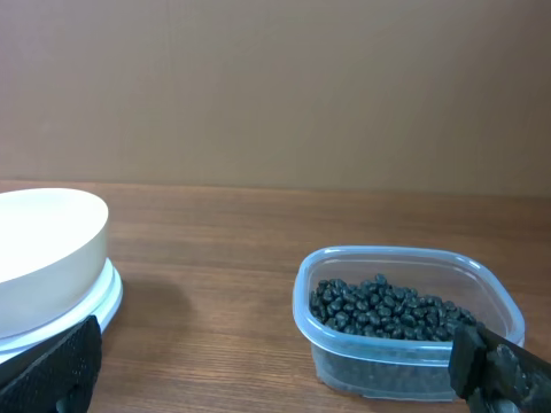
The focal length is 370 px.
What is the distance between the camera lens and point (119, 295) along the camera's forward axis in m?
0.356

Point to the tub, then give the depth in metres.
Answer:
(378, 361), 0.237 metres

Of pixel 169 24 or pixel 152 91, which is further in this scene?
pixel 152 91

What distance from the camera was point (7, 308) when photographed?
259mm

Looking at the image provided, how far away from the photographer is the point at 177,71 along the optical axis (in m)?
0.564

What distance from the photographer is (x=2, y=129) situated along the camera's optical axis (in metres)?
0.637

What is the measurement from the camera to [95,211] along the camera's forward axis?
0.350 metres

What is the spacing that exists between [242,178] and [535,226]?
0.445 metres

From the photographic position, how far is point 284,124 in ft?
1.917

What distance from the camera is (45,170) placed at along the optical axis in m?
0.666

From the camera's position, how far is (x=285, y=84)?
1.827 feet

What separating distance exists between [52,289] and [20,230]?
0.453 feet

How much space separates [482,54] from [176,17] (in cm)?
43.5

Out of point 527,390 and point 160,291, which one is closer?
point 527,390

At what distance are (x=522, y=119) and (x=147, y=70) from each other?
0.570m

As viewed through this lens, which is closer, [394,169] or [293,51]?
[293,51]

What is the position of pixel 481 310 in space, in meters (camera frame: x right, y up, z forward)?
(0.169, -0.085, 0.301)

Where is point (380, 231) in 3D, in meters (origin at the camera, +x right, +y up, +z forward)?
(0.144, -0.034, 0.508)
